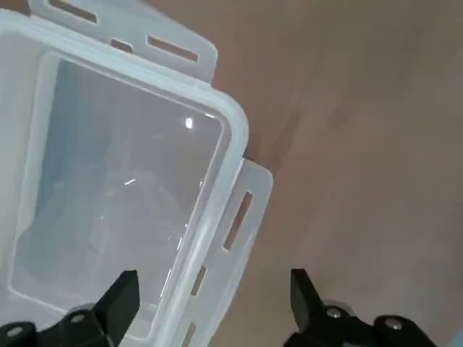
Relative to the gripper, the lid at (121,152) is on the left.
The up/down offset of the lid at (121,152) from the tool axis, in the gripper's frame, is 6 cm up.
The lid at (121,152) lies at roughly 28 cm from the camera.
